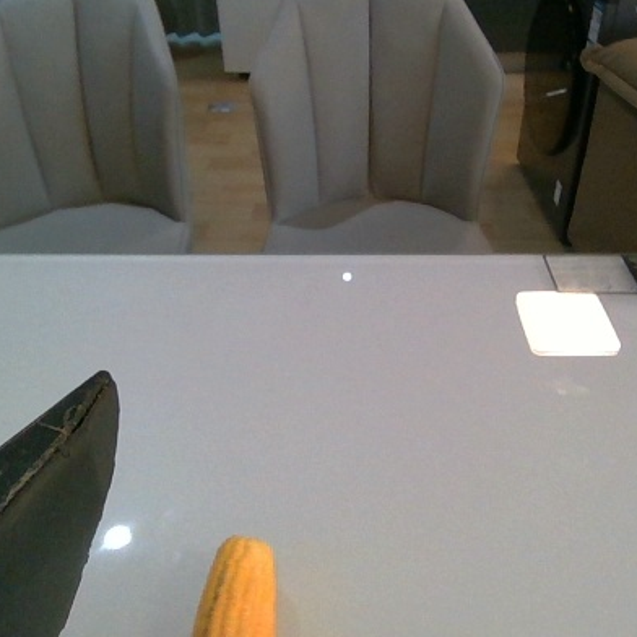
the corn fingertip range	31.8cm
